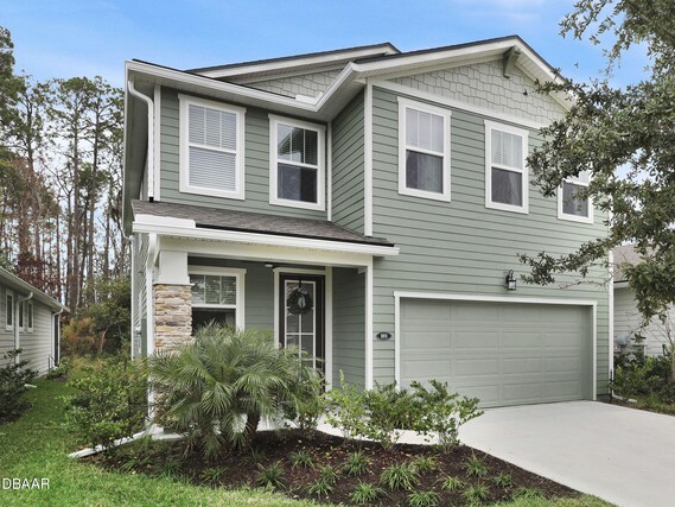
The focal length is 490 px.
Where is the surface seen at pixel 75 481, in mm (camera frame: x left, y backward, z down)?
(2552, -4740, 2216)

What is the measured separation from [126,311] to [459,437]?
15.7 meters

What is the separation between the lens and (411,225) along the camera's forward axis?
27.4 feet

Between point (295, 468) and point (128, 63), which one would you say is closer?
point (295, 468)

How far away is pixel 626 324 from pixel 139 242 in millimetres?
12664

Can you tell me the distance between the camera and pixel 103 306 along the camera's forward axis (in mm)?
18813

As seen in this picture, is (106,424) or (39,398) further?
(39,398)

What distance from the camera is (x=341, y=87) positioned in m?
8.23

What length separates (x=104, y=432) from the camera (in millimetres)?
5256

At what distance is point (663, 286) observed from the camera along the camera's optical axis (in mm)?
4475

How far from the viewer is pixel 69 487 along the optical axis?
15.0ft

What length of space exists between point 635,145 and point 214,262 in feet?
19.4

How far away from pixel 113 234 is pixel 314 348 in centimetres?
1998

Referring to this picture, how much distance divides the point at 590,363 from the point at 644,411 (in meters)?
1.36

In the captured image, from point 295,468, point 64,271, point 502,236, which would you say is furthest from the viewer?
point 64,271

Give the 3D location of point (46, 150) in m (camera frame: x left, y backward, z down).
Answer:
(13.82, -23.15, -4.91)

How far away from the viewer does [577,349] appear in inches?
397

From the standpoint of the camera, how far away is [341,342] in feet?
28.0

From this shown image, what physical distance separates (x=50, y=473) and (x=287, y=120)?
255 inches

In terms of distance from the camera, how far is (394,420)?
5787 millimetres

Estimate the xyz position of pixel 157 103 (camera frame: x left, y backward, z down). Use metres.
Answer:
(2.93, -7.91, -2.42)

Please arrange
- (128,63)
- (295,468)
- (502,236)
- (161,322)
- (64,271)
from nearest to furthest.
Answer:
(295,468) → (161,322) → (128,63) → (502,236) → (64,271)

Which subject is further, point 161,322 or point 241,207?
point 241,207
